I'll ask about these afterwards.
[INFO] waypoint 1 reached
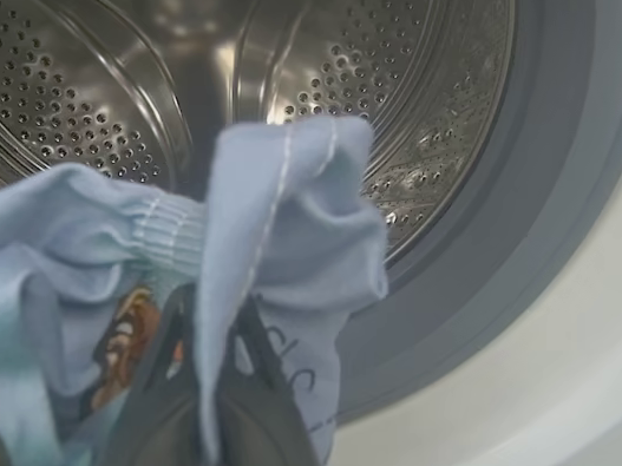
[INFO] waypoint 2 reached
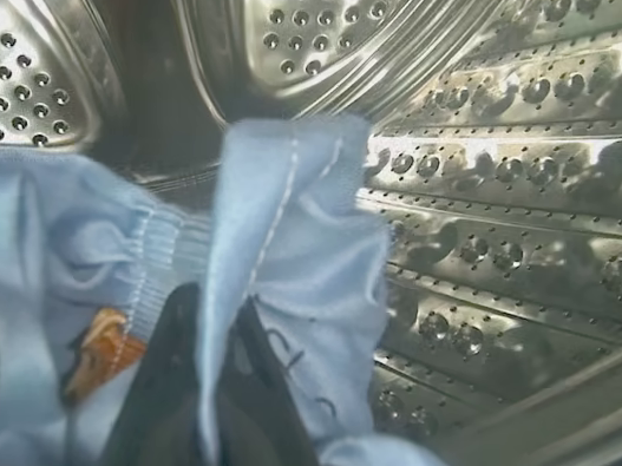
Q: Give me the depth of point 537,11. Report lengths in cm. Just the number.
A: 31.6
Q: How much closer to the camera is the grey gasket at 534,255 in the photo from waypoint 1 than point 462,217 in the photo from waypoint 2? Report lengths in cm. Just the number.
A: 4.8
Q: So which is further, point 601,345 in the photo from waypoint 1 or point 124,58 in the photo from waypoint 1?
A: point 124,58 in the photo from waypoint 1
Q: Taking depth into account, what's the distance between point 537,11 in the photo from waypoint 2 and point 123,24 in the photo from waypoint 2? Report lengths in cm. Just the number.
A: 22.3
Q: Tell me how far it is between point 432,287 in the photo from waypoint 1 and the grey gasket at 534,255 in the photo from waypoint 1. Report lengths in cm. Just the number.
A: 5.1
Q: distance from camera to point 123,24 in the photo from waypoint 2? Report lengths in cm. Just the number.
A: 30.9
